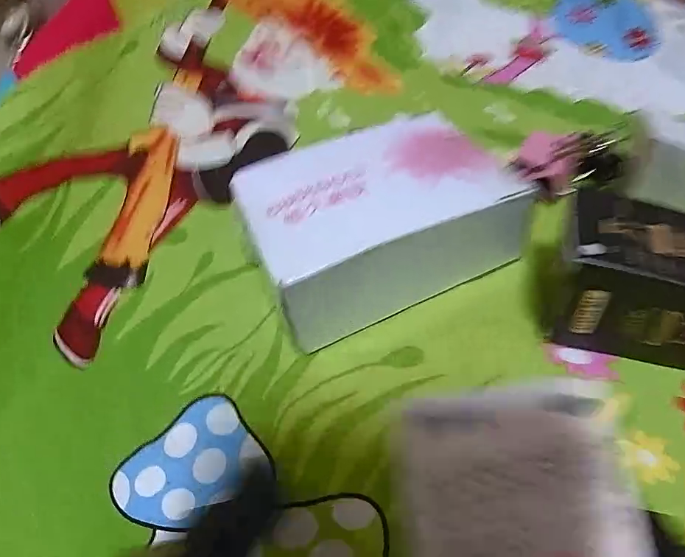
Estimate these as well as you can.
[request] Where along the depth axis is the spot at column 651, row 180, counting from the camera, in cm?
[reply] about 15.6 cm
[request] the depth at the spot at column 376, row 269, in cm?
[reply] about 13.2 cm
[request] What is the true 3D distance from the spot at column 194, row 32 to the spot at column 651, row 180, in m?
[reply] about 0.244 m
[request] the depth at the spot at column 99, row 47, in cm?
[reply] about 19.5 cm
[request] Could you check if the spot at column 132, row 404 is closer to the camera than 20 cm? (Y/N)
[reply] Y
